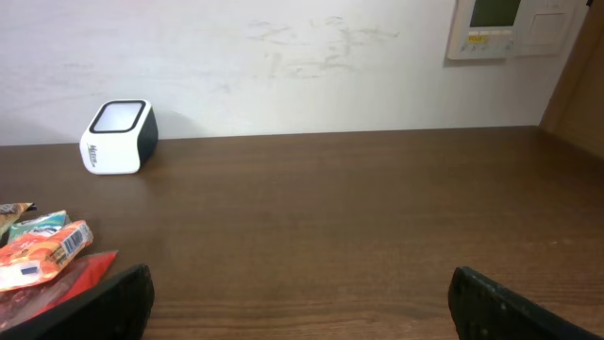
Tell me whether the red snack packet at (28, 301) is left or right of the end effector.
left
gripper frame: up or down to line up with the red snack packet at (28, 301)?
down
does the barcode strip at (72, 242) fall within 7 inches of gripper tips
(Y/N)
N.
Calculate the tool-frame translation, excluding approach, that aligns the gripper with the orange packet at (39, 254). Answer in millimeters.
212 to the left and 95 down
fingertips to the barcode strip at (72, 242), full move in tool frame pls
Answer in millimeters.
211 to the left, 107 down and 154 forward
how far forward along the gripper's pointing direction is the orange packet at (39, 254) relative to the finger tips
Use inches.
4.8
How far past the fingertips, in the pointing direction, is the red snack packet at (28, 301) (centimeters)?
10.3
